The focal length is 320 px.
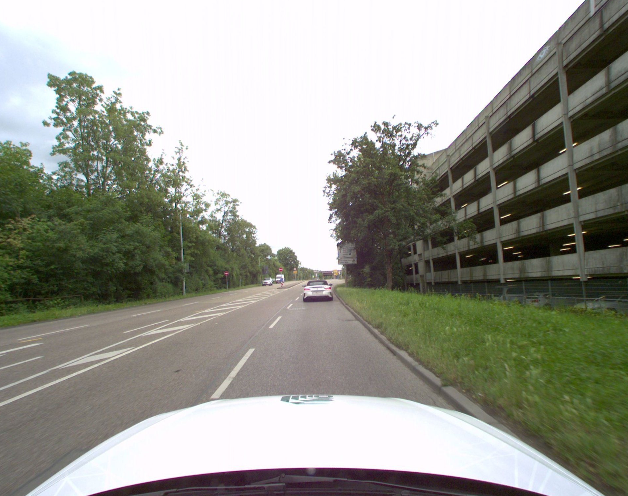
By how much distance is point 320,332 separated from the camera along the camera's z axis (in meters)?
8.53

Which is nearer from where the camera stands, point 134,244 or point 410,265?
point 134,244

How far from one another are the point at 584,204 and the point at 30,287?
2938cm

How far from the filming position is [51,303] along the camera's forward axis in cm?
1642

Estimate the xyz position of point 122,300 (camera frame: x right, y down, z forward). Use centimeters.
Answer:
(-1424, 384, 2297)

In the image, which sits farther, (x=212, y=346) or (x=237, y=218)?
(x=237, y=218)

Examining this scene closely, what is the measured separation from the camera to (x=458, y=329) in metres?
6.27

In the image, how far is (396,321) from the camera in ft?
26.4

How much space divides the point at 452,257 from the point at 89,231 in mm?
36691

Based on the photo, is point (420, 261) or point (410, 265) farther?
point (410, 265)

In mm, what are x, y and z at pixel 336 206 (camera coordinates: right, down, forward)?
(1715, -3134, 25455)

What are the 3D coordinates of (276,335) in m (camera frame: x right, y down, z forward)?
(-1.04, 2.32, 8.40)

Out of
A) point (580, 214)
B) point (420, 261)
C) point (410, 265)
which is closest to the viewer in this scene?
point (580, 214)

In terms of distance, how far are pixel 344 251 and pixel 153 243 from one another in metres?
17.8

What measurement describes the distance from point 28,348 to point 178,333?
3.46 meters

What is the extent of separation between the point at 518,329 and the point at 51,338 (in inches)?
475

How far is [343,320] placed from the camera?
10.7 metres

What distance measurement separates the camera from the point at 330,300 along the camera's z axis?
63.2ft

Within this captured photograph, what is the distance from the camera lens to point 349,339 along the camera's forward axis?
745cm

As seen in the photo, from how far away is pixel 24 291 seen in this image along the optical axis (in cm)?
1583

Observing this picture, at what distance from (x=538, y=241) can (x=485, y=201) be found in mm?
5055

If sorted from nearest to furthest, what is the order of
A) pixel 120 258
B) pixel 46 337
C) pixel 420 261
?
pixel 46 337 → pixel 120 258 → pixel 420 261

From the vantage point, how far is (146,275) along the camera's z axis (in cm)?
2496
